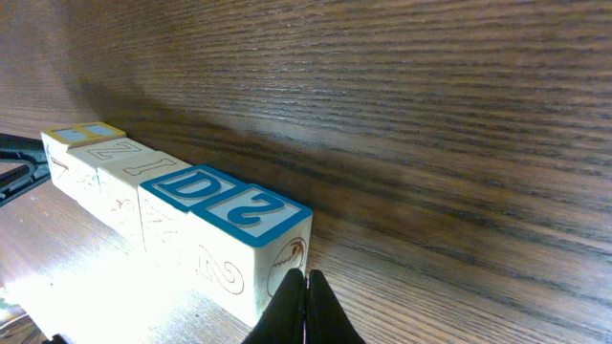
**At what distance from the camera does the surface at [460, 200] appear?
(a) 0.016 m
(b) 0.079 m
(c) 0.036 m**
(b)

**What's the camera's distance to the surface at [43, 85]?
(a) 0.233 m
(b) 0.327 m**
(a)

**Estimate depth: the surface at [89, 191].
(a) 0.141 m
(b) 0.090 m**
(a)

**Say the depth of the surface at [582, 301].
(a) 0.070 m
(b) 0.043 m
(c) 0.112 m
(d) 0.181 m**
(a)

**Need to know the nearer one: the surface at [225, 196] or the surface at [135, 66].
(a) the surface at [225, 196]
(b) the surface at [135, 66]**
(a)

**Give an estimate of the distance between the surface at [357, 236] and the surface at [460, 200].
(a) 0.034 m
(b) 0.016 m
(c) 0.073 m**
(a)

